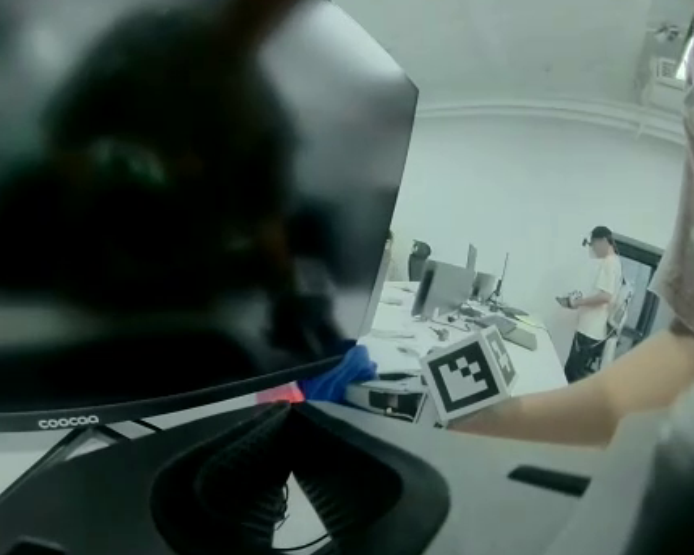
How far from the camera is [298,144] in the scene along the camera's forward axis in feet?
0.543

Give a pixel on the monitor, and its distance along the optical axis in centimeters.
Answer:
(101, 169), 7.7 centimeters

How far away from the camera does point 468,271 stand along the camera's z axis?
1.366m

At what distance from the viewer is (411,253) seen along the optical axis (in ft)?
8.574

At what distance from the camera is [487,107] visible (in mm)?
2593

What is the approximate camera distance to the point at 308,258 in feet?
0.678

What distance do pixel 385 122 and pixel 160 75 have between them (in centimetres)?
20.7

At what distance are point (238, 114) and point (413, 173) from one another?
3.703 meters

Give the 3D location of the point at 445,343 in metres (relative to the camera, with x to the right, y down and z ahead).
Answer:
(0.341, 0.222, 0.820)

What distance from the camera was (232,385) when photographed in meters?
0.185

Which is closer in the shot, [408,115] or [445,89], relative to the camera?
[408,115]

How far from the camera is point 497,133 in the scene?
272.9cm

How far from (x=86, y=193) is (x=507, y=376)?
1.081ft

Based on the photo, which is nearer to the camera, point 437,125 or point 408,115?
point 408,115

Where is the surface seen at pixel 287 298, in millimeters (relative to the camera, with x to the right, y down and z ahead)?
(-50, 18, 203)

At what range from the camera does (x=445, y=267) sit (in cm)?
102.7

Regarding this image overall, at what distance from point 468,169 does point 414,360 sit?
3.187 m

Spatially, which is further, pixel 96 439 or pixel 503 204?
pixel 503 204
